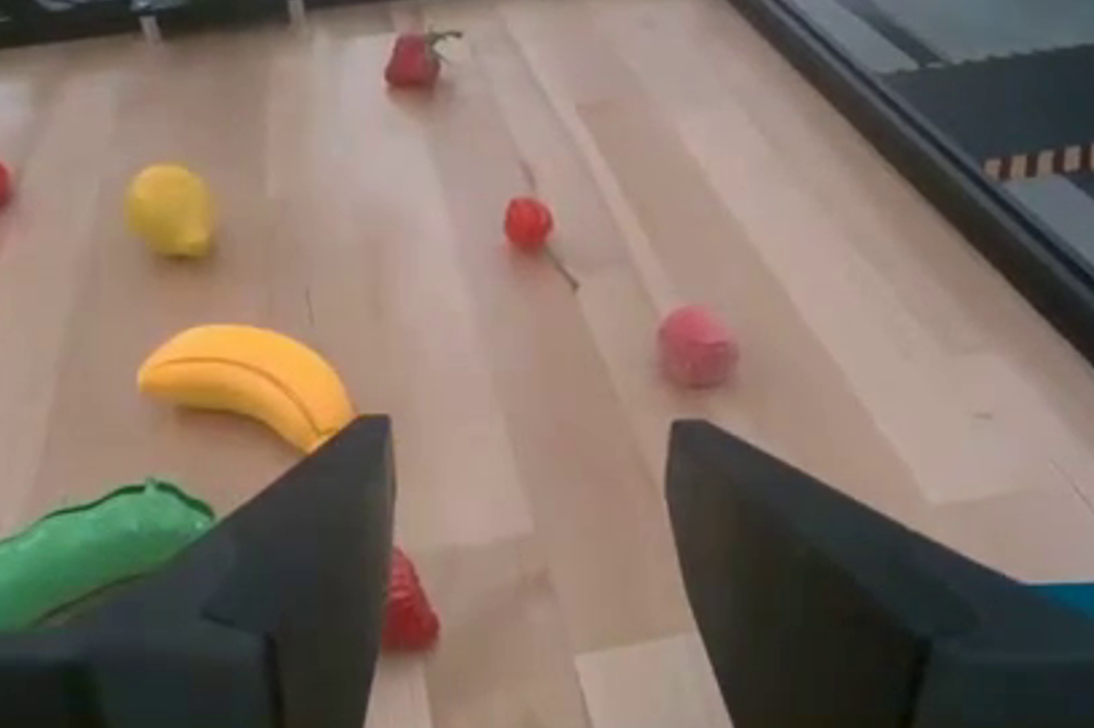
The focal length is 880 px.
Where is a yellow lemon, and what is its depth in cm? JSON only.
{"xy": [167, 202], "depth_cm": 42.3}
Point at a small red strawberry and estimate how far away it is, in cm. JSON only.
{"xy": [412, 65], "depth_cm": 55.6}
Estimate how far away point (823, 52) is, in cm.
53.2
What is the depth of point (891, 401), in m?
0.350
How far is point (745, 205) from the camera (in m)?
0.453
